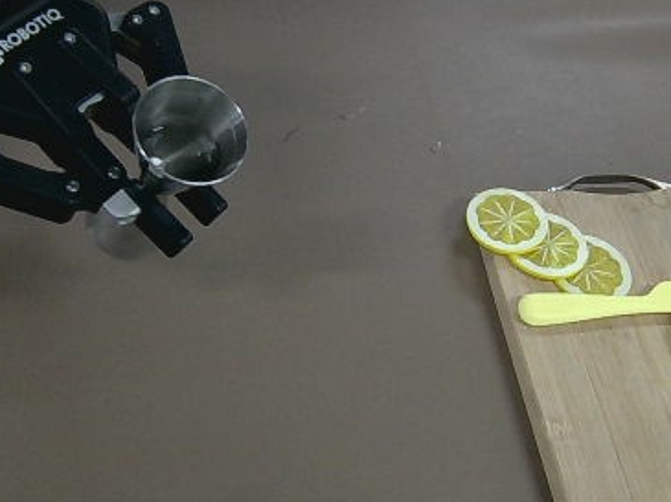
Of pixel column 333, row 227 and pixel column 10, row 30, the shallower in depth is pixel column 10, row 30.
Of pixel column 607, row 385 and pixel column 583, row 138, the shallower in depth is pixel column 607, row 385.
Of pixel column 102, row 399 and pixel column 454, row 296, the shallower in depth is pixel column 102, row 399.
Relative to the camera, pixel column 548, row 328 sits at a depth of 55.1 centimetres.
The 3D distance between pixel column 548, row 328 and pixel column 583, row 138 comes to 20.4 centimetres.
Measured in 3D, the distance from pixel column 333, row 227 to pixel column 454, row 296 is 9.8 centimetres.
The distance from pixel column 102, row 399 to pixel column 10, row 30 is 22.1 centimetres.
